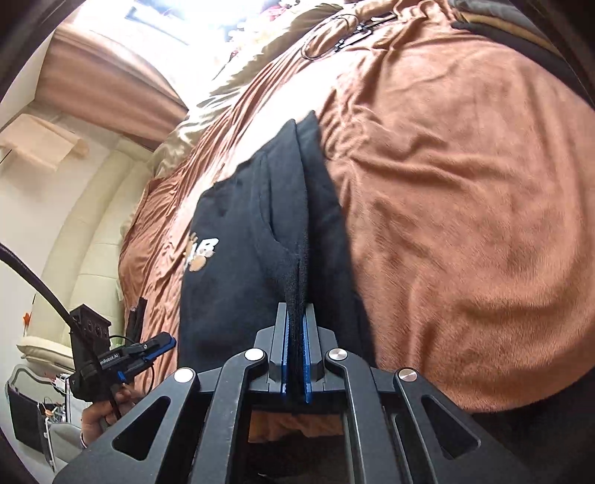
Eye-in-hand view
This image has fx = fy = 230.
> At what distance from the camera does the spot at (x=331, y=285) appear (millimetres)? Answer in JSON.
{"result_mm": 133}
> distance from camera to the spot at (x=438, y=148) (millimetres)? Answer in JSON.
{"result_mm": 117}
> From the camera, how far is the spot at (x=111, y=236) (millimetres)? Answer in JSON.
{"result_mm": 1043}
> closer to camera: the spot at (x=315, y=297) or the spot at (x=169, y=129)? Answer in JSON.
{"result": "spot at (x=315, y=297)"}
